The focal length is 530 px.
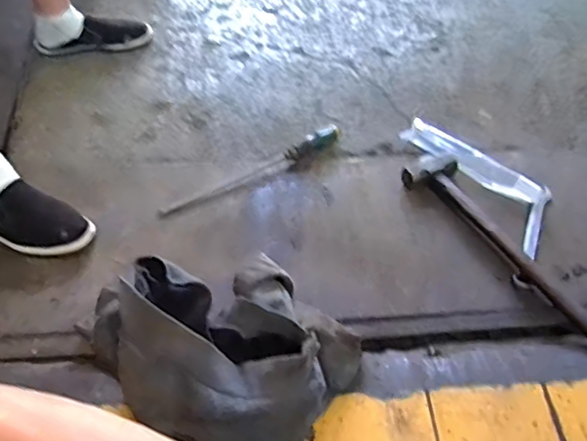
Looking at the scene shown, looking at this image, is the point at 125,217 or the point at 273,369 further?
the point at 125,217

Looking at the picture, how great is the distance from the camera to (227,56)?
1.252 m

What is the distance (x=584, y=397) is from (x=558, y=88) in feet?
2.514

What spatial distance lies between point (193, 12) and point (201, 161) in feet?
1.794

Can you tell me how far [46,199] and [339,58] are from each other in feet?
2.356

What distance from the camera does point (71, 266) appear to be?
85.1cm

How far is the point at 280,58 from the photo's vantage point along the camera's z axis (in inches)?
49.06

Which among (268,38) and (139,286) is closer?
(139,286)

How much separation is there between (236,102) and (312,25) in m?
0.343

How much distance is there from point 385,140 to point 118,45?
0.667 metres

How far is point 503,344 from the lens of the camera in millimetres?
758

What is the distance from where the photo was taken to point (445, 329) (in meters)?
0.775

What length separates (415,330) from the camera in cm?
77.8

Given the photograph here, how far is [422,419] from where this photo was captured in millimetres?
654

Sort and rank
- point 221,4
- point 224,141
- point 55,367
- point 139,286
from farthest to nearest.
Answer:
1. point 221,4
2. point 224,141
3. point 55,367
4. point 139,286

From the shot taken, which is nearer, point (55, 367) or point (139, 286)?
point (139, 286)

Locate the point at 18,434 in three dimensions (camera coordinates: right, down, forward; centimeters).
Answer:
(-14.3, 11.2, 27.7)

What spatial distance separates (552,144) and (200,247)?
712 millimetres

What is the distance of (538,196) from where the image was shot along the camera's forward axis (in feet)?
3.027

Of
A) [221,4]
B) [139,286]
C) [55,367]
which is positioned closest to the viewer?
[139,286]

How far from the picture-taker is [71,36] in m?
1.217

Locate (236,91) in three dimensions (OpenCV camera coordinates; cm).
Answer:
(-12.5, -28.1, 116.7)

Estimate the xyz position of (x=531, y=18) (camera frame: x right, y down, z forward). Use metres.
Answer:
(0.614, -0.519, 1.351)
